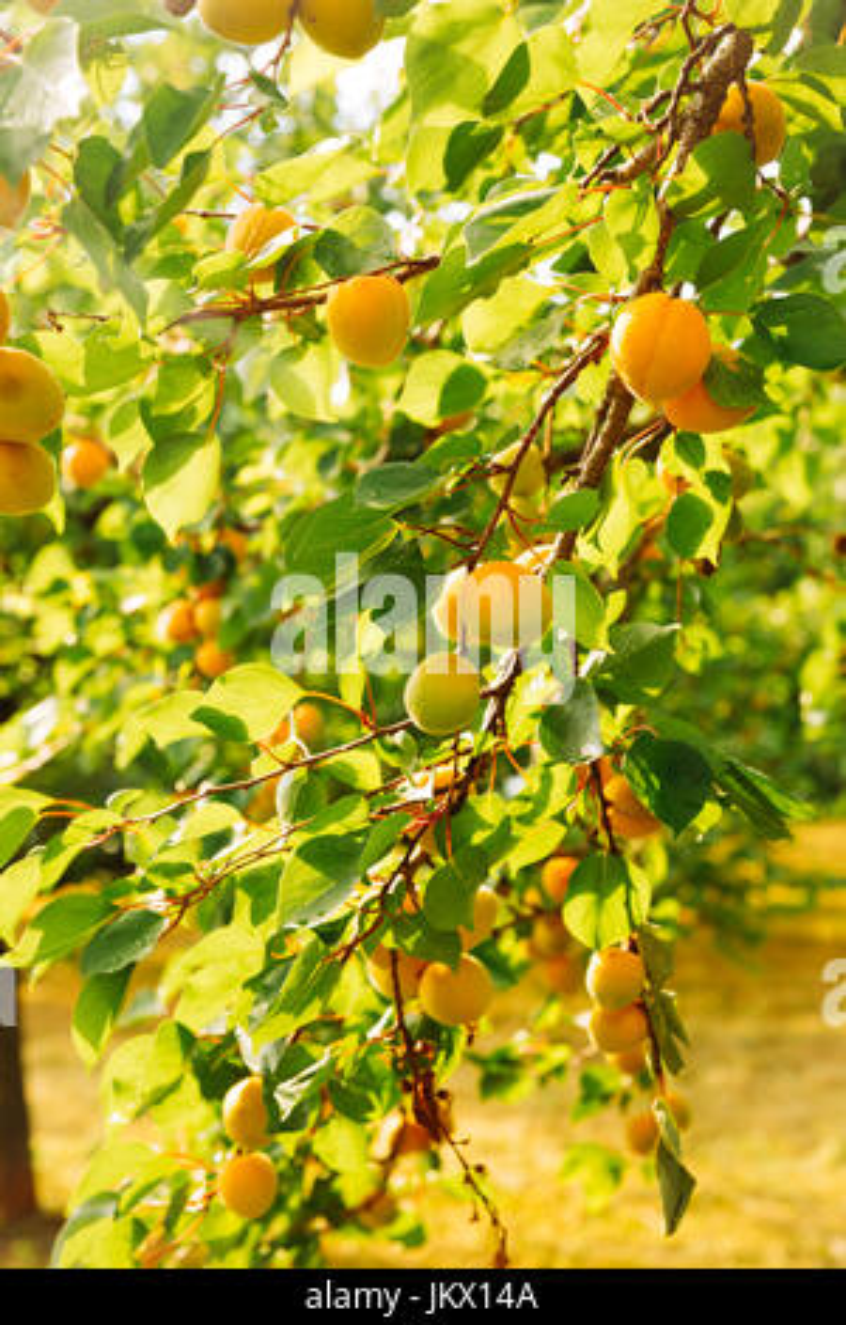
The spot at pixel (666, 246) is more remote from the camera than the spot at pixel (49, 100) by 16.1 centimetres.
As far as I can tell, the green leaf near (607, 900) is 92.6 centimetres from the camera.
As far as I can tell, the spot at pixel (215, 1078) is 99.4 centimetres from the camera.
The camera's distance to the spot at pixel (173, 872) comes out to 91.3 centimetres.
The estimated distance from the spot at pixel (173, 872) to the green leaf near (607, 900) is 21.3 centimetres.
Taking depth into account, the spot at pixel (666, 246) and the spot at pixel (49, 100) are 29.3 centimetres apart.
